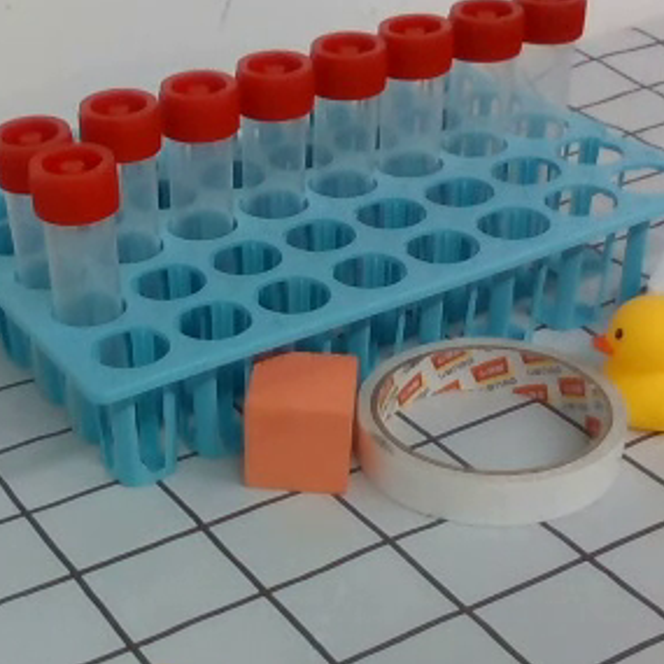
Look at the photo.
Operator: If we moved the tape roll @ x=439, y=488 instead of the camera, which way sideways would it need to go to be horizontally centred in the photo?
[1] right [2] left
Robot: [2] left
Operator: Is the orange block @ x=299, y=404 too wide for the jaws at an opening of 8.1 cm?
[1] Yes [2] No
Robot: [2] No
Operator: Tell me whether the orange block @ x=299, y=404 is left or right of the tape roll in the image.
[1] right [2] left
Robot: [2] left
